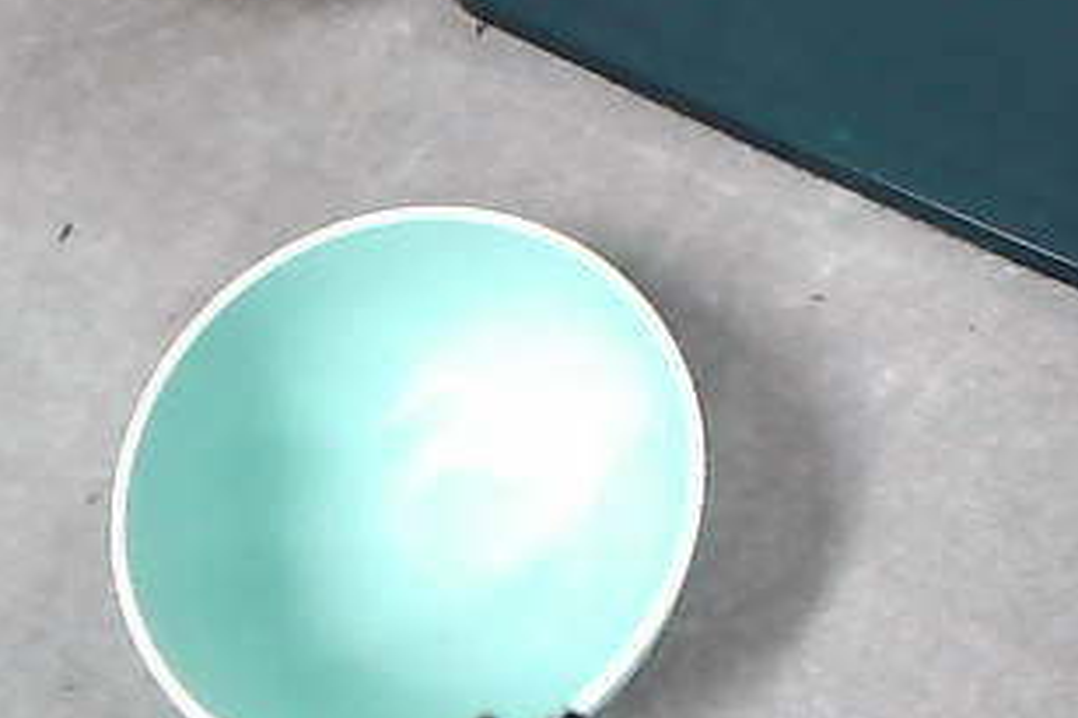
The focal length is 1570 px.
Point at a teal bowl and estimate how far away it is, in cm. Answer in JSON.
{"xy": [411, 481], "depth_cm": 36.9}
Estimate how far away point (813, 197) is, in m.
0.374
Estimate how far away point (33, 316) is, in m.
0.412
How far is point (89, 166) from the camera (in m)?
0.427
